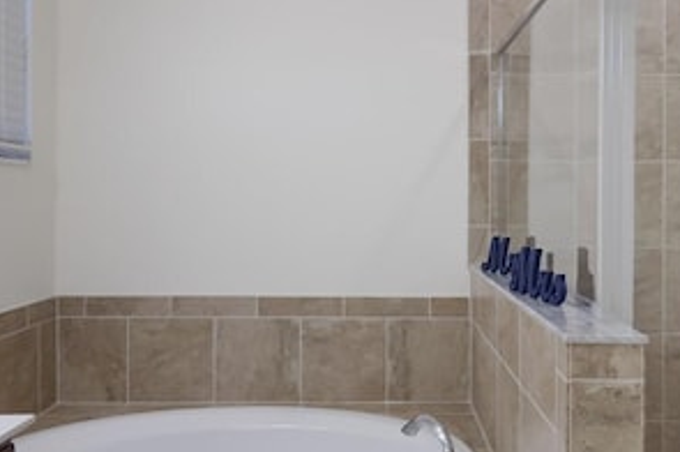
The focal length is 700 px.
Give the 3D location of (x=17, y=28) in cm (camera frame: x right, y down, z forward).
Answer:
(-100, -62, 225)

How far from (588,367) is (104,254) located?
182cm

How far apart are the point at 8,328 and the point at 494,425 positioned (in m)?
1.48

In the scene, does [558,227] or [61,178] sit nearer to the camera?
[558,227]

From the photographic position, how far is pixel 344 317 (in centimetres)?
246

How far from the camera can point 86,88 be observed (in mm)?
2483

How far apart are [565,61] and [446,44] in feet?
2.79

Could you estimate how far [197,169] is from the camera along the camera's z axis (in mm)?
2468

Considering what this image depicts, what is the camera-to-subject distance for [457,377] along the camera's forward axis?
244cm

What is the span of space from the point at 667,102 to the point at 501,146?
987mm

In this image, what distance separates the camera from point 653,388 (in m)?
1.32

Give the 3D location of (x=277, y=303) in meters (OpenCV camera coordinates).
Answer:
(-0.21, 0.27, 2.47)

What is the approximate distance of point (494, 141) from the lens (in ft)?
7.74

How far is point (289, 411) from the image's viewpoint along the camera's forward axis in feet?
7.74

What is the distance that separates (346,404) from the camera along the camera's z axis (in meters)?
2.46

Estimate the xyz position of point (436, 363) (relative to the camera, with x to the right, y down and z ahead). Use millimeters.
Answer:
(345, 481, 2446)

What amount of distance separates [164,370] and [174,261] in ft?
1.24

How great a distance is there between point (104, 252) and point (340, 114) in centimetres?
95

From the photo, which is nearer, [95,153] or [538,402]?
[538,402]

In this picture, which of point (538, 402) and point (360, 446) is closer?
point (538, 402)

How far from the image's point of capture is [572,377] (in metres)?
1.18
